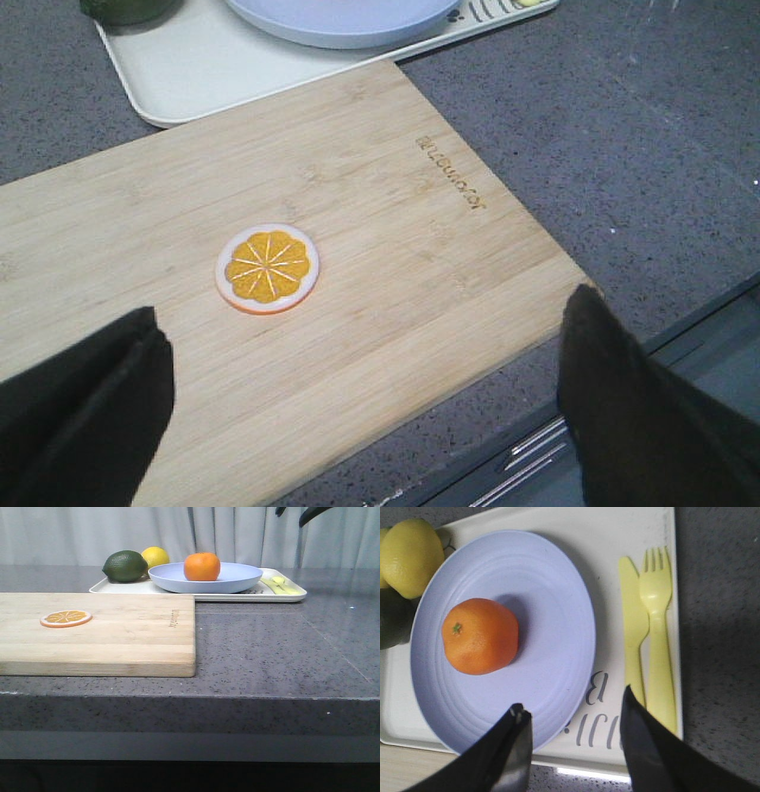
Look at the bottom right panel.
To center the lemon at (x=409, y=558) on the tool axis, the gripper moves 17.1 centimetres to the left and 4.5 centimetres up.
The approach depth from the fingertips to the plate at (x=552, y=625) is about 17.9 centimetres.
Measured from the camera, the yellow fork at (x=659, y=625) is 24.1 centimetres away.
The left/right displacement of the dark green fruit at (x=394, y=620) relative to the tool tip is 20.1 centimetres to the left.
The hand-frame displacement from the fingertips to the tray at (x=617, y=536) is 4.1 centimetres to the right, 6.7 centimetres up and 19.1 centimetres forward.
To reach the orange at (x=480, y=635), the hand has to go left.
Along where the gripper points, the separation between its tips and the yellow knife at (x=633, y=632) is 14.1 centimetres.
